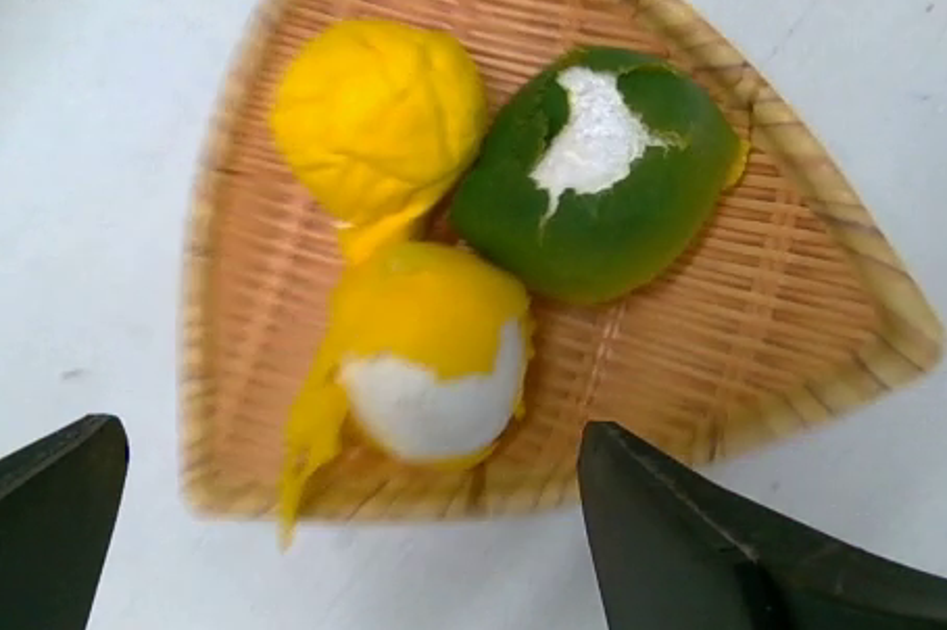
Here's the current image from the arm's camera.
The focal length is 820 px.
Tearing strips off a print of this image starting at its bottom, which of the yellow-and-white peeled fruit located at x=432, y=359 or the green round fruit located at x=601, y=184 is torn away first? The yellow-and-white peeled fruit.
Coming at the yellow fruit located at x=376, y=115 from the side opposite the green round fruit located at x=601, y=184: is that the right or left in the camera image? Left.
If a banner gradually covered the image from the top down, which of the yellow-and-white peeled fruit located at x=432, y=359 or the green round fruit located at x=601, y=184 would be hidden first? The green round fruit.
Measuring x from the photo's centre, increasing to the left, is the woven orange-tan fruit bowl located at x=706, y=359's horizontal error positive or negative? Negative.
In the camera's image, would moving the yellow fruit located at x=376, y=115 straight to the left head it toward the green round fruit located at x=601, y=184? No.
